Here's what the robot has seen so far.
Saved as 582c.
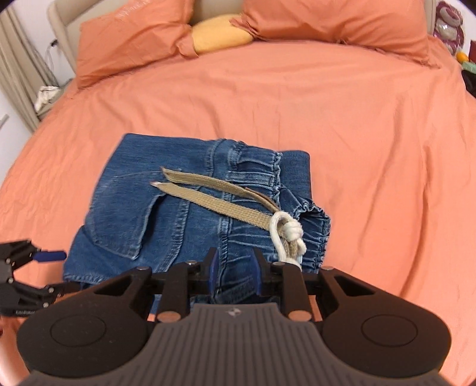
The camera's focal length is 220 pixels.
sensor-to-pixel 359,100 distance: 35 cm
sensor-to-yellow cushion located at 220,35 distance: 56 cm
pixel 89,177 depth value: 41 cm
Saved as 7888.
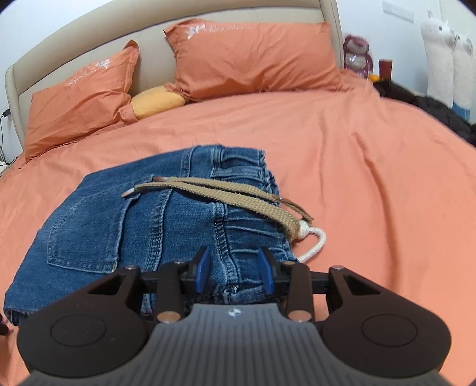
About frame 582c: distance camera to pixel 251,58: 51 cm
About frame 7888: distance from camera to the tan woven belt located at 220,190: 19 cm
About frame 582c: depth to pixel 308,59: 46 cm
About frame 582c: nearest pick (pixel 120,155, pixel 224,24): Pixel 120,155
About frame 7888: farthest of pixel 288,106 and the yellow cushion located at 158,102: The yellow cushion located at 158,102
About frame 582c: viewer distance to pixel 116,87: 63 cm
